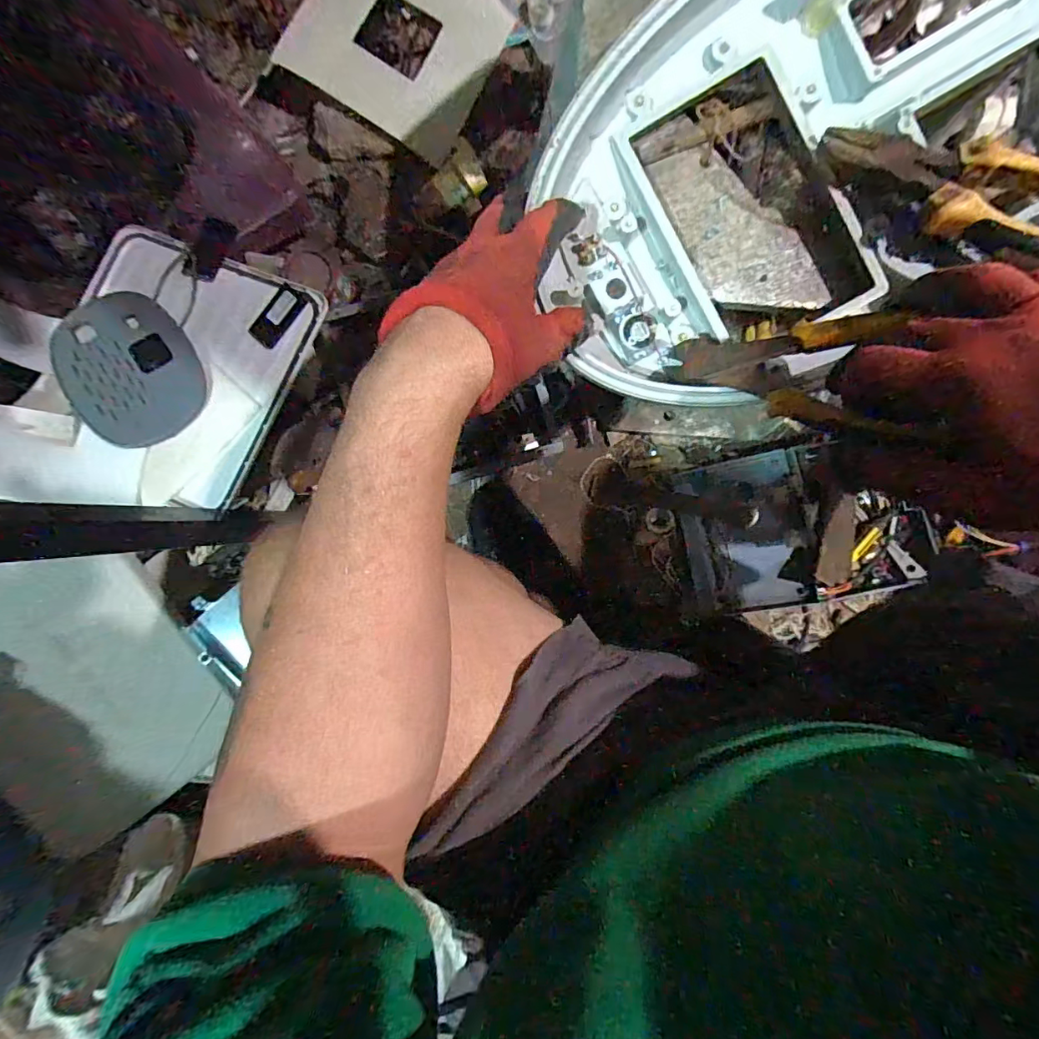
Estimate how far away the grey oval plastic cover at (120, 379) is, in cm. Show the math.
Edges: (82, 304), (172, 438)
True span: about 19.5 cm
Apparent span = sqrt((172 - 82)^2 + (438 - 304)^2) = 161 px
Focal length: about 500 px
Distance = focal length * true span / apparent span = 500 * 19.5 / 161 = 60.6 cm
